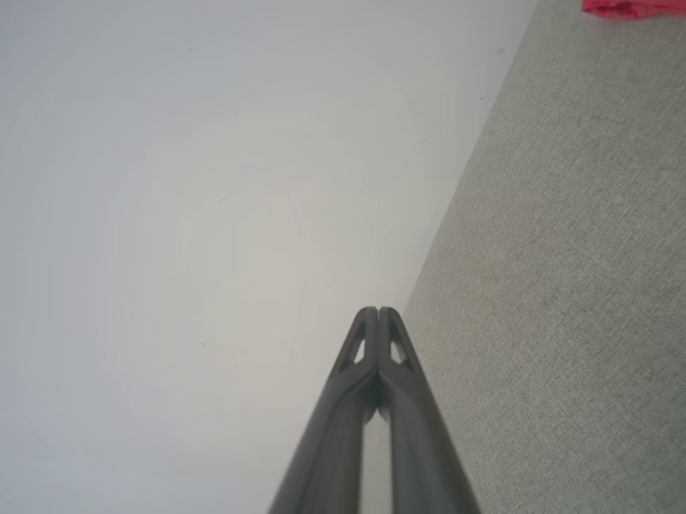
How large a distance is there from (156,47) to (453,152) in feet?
1.434

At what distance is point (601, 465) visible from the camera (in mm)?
140

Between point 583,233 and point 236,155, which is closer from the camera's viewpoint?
point 583,233

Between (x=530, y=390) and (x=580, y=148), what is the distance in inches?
5.48

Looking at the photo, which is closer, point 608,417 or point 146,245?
point 608,417

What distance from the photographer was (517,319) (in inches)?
8.29

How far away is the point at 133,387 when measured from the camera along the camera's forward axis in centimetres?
74.1

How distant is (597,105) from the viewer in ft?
0.603

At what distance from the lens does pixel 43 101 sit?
0.497 metres

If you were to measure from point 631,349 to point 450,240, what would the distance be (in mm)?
222

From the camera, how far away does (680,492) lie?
0.108 metres

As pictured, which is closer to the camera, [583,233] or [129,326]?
[583,233]

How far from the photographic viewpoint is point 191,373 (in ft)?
2.409

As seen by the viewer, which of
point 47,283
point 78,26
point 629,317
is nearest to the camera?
point 629,317

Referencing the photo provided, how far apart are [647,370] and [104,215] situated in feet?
2.207

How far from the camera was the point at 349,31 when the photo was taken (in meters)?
0.472

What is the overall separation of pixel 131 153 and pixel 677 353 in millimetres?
626

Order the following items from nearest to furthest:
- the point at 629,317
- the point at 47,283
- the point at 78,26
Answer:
the point at 629,317 < the point at 78,26 < the point at 47,283

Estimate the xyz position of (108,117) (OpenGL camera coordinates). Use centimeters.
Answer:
(-32.2, 19.3, -51.0)

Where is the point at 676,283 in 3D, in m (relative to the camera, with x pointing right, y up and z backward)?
(0.128, -0.010, -0.123)

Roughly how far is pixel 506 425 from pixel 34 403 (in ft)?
3.041

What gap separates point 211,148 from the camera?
0.541m

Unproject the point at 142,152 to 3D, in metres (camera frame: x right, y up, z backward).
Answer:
(-0.289, 0.152, -0.535)
